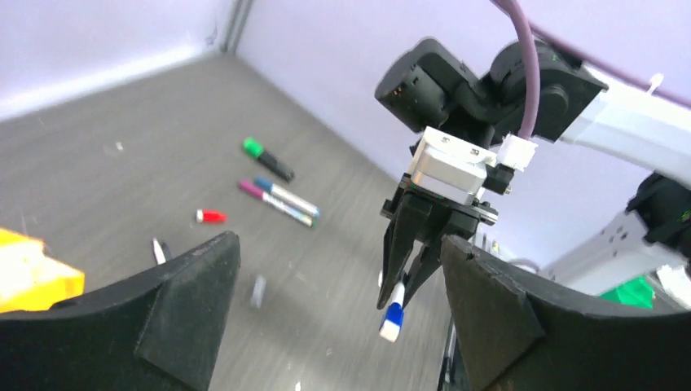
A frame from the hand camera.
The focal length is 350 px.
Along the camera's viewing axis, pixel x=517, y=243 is 33.3 inches out.
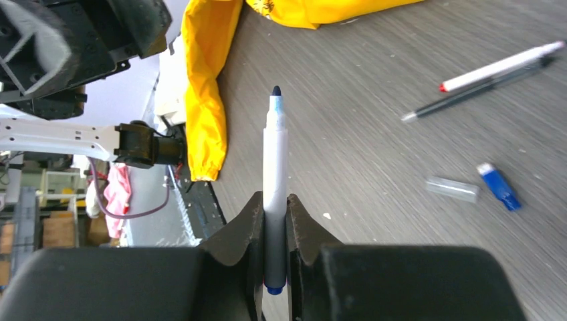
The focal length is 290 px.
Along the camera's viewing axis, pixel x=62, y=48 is 5.6 inches out.
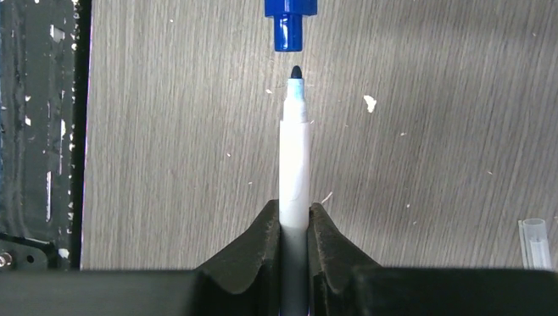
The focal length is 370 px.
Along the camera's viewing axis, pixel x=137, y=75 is 9.9 inches out.
